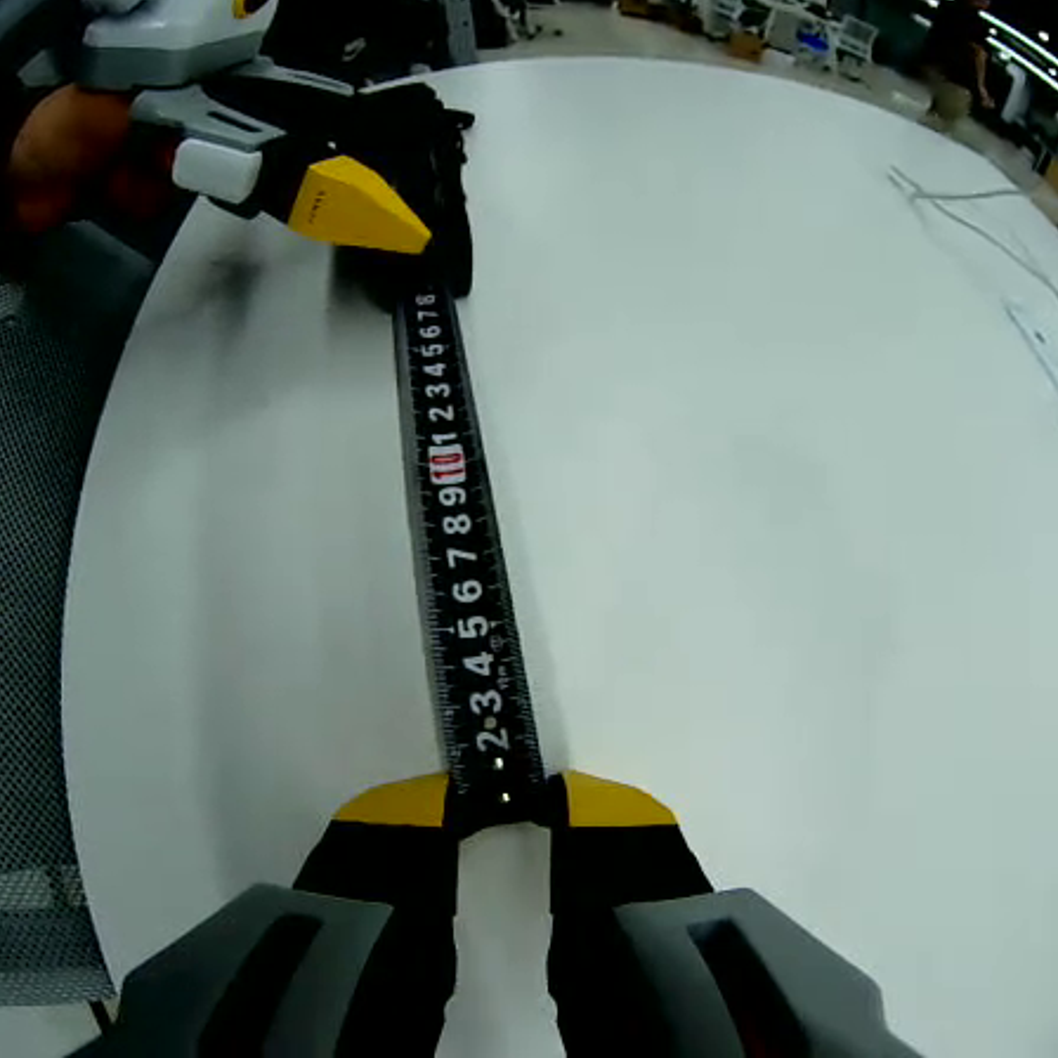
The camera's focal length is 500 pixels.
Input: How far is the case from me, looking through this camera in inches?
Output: 6.0 in
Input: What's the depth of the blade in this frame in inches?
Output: 4.8 in
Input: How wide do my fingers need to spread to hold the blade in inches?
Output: 0.8 in
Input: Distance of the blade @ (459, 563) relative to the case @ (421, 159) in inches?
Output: 6.1 in
